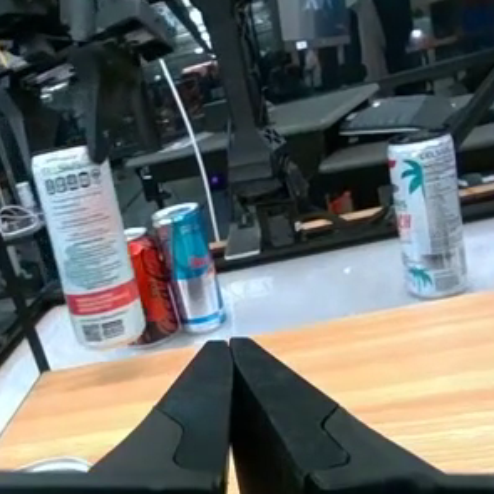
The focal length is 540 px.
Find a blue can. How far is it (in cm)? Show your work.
Pixel: (176, 220)
Edge pixels: (172, 206), (207, 330)
Size in the image = √((207 − 172)² + (330 − 206)²) = 129 px
Actual size ≈ 13.7 cm
Depth = focal length × actual size / size in the image = 540 × 13.7 / 129 = 57.3 cm
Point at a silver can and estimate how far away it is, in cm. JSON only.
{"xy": [422, 159], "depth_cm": 48.5}
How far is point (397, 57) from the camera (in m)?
3.462
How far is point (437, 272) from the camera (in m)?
0.515
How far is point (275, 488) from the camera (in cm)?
7.1
